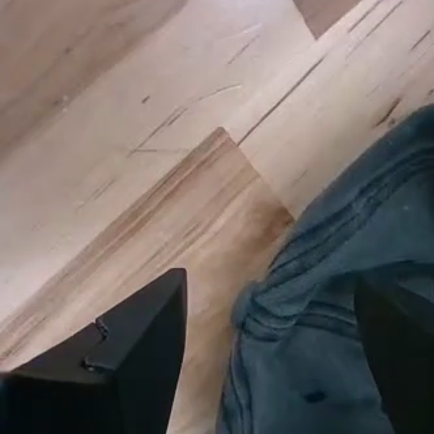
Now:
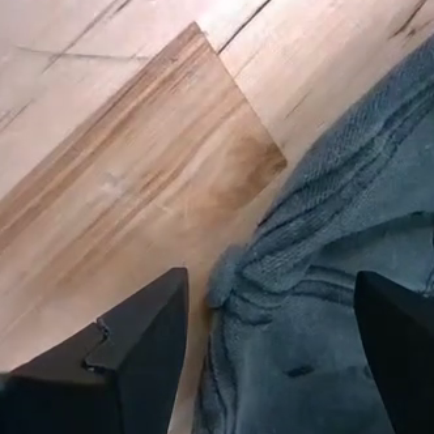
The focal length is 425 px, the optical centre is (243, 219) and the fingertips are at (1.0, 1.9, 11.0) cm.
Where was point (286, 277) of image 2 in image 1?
[287, 305]
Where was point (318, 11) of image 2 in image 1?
[311, 113]
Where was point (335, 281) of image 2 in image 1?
[339, 316]
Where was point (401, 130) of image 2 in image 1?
[378, 196]
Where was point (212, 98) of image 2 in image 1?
[234, 175]
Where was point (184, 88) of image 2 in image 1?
[215, 168]
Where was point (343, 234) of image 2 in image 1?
[331, 274]
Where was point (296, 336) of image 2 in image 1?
[308, 363]
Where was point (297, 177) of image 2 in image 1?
[295, 230]
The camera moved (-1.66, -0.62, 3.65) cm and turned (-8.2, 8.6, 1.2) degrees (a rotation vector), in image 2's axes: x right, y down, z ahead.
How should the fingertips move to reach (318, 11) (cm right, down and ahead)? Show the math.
Same point in image 1: (311, 113)
Lens distortion: small
Without the rotation = (311, 113) rotated by (8.2, -8.6, -1.2) degrees = (245, 46)
Parallax in x = 245 - 318 = -73 px
Pixels from centre = 245 - 243 = 2 px
Depth = (focal length * move right - pixels from centre * move ahead) / parallax = (425 * (-1.66) - 2 * 3.65) / (-73) = (-705.5 - 7.3) / (-73) = -712.8 / (-73) = 9.8 cm
Right of the camera = (x - centre x) * depth / focal length = (318 - 243) * 9.8 / 425 = 1.7 cm
Down from the camera = (y - centre y) * depth / focal length = (11 - 219) * 9.8 / 425 = -4.8 cm
Offset = (right, down, depth) - fingertips = (1.7, -4.8, 9.8) - (1.0, 1.9, 11.0) = (0.7, -6.7, -1.2) cm
Would closing now pinch that exact spot? no
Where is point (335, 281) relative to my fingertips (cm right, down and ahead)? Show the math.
Same point in image 1: (339, 316)
Lens distortion: small
Without the rotation = (339, 316) rotated by (8.2, -8.6, -1.2) degrees = (274, 251)
Parallax in x = 274 - 335 = -61 px
Pixels from centre = 274 - 243 = 31 px
Depth = (focal length * move right - pixels from centre * move ahead) / parallax = (425 * (-1.66) - 31 * 3.65) / (-61) = (-705.5 - 113.15) / (-61) = -818.65 / (-61) = 13.4 cm
Right of the camera = (x - centre x) * depth / focal length = (335 - 243) * 13.4 / 425 = 2.9 cm
Down from the camera = (y - centre y) * depth / focal length = (281 - 219) * 13.4 / 425 = 2.0 cm
Offset = (right, down, depth) - fingertips = (2.9, 2.0, 13.4) - (1.0, 1.9, 11.0) = (1.9, 0.1, 2.4) cm
Would closing now pinch that exact spot? no
